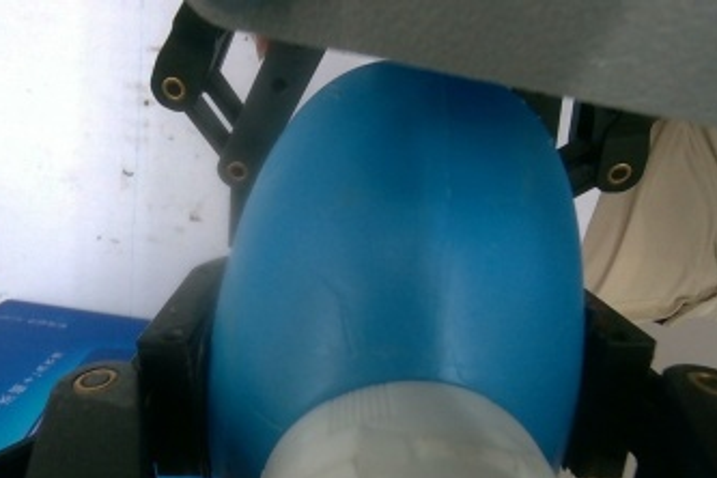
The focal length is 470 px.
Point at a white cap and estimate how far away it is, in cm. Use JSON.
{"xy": [405, 448], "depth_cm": 5.3}
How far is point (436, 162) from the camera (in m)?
0.069
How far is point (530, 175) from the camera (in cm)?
7.3
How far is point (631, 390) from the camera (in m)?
0.074
